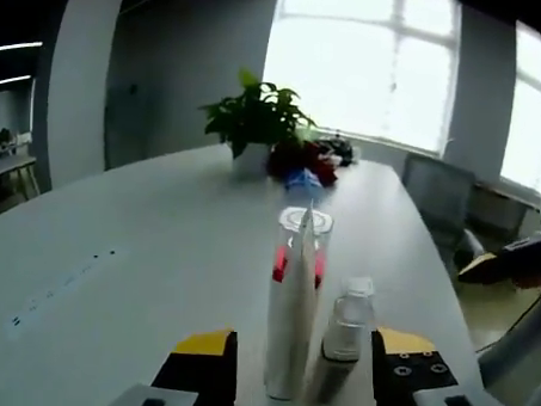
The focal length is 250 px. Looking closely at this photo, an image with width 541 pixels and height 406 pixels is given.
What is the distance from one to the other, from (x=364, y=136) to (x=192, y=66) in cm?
184.0

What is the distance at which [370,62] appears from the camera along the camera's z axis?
1.809 meters

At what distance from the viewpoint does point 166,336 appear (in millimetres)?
243

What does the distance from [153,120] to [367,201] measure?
8.572 ft

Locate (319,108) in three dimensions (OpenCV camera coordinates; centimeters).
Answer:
(41.1, -83.9, 208.3)

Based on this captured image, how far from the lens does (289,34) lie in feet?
6.396

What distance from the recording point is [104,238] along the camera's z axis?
0.421 m

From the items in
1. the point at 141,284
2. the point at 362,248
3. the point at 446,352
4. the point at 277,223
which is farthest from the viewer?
the point at 277,223

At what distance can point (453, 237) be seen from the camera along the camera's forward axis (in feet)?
3.718

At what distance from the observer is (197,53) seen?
2.201m

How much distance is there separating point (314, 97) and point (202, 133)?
1.159 metres

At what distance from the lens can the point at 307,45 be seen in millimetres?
1939

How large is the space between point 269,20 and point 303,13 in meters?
0.324

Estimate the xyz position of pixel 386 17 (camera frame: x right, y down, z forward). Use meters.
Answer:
(0.944, -1.677, 1.608)

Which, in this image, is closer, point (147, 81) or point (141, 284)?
point (141, 284)

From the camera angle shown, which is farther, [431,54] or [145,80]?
[145,80]

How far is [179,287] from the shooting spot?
1.071 ft
